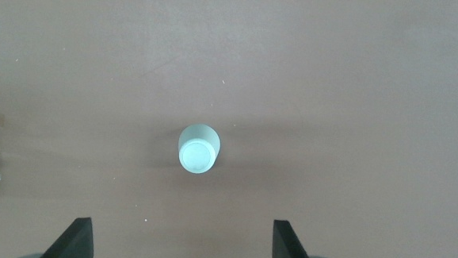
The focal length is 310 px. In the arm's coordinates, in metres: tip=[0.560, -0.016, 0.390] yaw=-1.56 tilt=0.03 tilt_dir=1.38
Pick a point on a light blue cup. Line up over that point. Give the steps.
Light blue cup: at (200, 141)
Spot straight below the gripper: (203, 125)
Offset right in the image ≈ -0.004 m
Offset up in the image ≈ -0.013 m
Image right, in the arm's axes = (cos(yaw), sin(yaw)) = (cos(-1.56), sin(-1.56)) = (0.011, -1.000)
Image up, in the arm's axes = (-sin(yaw), cos(yaw)) = (1.000, 0.011)
Move = offset right × image right + offset up × image up = -0.004 × (0.011, -1.000) + (-0.013) × (1.000, 0.011) = (-0.013, 0.004) m
New position = tip + move = (0.560, -0.016) + (-0.013, 0.004) = (0.547, -0.012) m
Distance to move = √((-0.013)² + 0.004²) = 0.014 m
Lined up before moving (within 0.02 m)? 0.014 < 0.02, so yes
